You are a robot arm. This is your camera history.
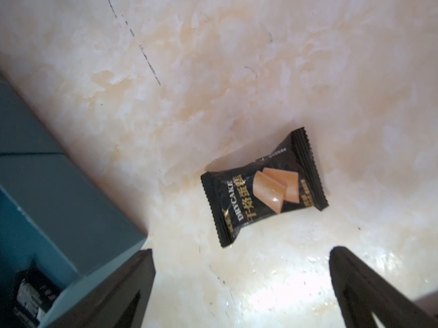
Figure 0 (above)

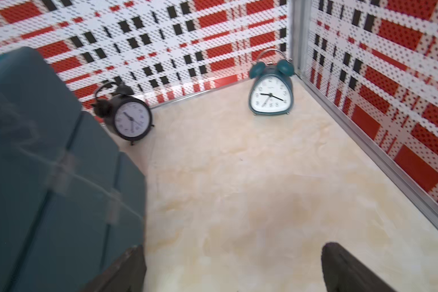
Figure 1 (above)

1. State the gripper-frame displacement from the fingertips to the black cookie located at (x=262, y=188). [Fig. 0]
1.5 centimetres right, 1.1 centimetres up, 4.6 centimetres forward
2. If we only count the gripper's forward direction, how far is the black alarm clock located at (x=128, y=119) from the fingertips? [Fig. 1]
32.7 centimetres
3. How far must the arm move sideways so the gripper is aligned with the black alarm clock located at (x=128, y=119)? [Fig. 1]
21.9 centimetres left
